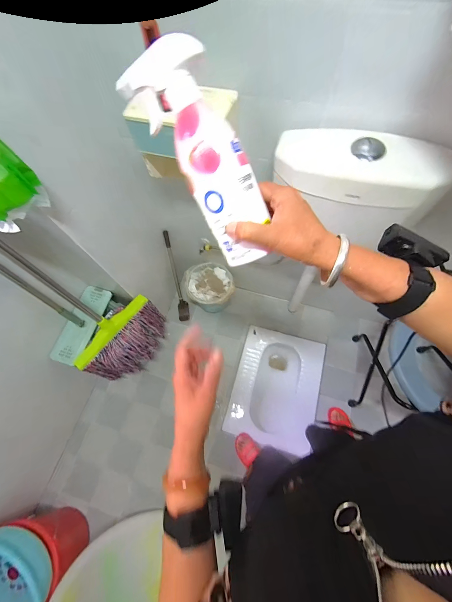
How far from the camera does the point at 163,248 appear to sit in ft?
4.04

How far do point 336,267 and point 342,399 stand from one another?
1260mm

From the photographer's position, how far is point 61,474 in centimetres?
118.8

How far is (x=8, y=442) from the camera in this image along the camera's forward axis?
3.471 ft

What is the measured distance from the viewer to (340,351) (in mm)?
1381

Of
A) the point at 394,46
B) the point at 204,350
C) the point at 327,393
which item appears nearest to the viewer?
the point at 204,350

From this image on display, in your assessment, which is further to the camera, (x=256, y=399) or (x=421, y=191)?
(x=256, y=399)

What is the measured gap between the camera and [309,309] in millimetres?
1442

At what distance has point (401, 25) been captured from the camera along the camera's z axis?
1.488ft

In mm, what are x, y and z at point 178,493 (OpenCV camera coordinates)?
(-56, 228, 299)

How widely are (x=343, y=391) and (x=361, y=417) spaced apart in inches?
5.79

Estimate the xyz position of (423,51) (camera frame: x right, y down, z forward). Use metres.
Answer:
(0.356, -0.449, 0.454)

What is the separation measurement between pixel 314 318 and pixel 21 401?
1.47 metres

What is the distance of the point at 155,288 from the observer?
4.330 feet

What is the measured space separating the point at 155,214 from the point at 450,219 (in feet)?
4.36

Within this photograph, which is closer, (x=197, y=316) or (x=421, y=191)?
(x=421, y=191)

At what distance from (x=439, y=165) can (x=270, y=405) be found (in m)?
1.20

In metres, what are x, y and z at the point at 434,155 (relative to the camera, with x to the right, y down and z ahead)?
(0.438, -0.306, 0.530)

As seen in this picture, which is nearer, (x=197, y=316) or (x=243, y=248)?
(x=243, y=248)

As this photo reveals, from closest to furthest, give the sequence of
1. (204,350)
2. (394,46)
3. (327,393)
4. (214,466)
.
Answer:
(204,350) < (394,46) < (214,466) < (327,393)

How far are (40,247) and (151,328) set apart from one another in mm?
514

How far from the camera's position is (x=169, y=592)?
26.9cm

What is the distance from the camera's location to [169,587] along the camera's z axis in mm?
269
